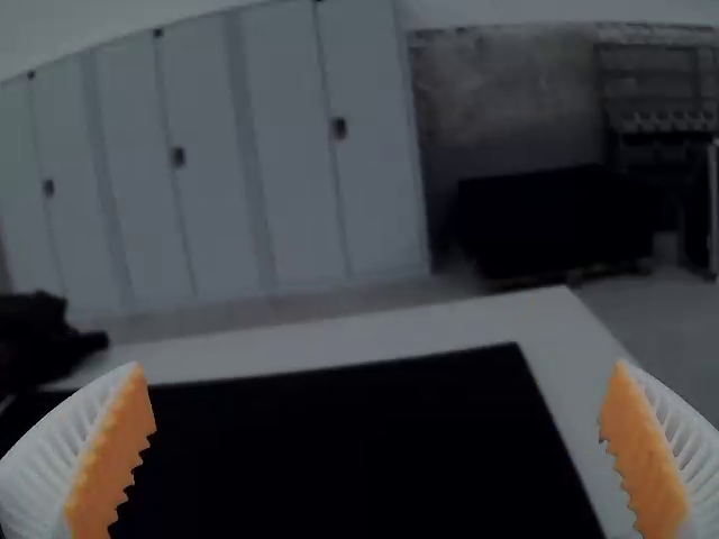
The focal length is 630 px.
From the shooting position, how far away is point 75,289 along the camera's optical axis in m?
3.80

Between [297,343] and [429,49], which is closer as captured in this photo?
[297,343]

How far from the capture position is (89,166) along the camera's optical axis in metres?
3.55

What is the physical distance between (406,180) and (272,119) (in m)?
0.86

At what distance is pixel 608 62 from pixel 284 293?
2681mm

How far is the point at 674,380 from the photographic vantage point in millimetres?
2274

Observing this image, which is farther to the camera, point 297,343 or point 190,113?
point 190,113

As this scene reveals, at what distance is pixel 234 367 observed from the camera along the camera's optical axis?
1.14 meters

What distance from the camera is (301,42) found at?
330.5cm

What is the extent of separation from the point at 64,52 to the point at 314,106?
1.78m

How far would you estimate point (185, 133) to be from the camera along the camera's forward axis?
3.49 m

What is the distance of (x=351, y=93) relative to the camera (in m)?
3.41

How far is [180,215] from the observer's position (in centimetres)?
365.0

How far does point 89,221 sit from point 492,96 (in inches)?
108.91

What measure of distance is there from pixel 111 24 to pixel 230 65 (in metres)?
0.94

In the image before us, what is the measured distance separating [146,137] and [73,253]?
0.95m

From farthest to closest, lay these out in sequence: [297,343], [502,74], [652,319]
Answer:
[502,74] → [652,319] → [297,343]

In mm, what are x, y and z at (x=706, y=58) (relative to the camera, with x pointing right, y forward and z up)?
(2525, 3667, 1659)

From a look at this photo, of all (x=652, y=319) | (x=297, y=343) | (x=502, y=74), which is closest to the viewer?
(x=297, y=343)

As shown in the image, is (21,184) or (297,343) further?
(21,184)

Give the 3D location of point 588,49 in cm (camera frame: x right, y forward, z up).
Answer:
(149.7, 370.4, 157.1)

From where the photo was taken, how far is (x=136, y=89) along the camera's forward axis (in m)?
3.40

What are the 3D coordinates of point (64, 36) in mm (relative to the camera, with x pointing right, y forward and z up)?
(-2032, 3366, 1641)
